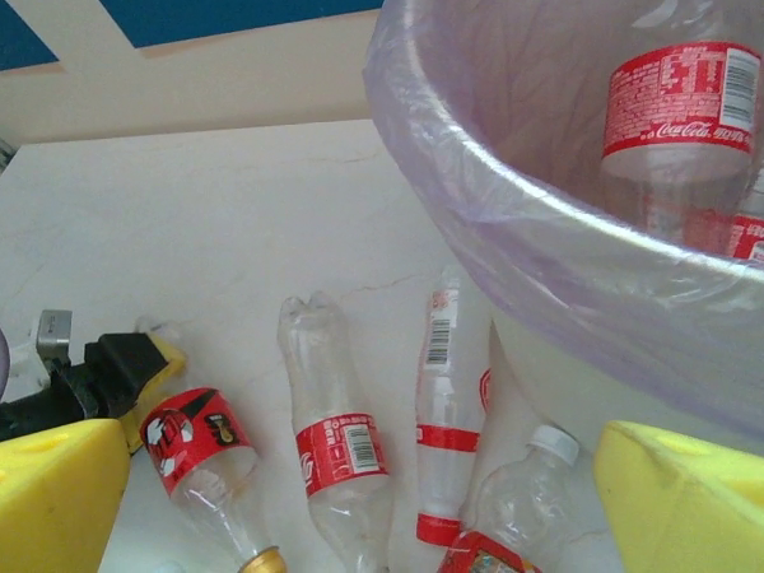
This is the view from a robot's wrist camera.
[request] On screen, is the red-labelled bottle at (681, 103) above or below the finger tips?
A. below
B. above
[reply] B
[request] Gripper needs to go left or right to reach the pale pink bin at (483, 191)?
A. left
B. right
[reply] B
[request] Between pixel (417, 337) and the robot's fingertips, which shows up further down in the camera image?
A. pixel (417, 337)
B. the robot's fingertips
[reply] B
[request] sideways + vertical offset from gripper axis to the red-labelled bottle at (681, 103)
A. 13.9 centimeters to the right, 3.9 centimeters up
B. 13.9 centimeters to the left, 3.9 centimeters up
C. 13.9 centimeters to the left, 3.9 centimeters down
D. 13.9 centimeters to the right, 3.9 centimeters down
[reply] A
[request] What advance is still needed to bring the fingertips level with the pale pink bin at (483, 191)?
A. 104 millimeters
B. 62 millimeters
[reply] B
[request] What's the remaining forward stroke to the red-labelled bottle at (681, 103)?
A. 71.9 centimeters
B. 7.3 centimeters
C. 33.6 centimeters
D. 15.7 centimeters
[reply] D
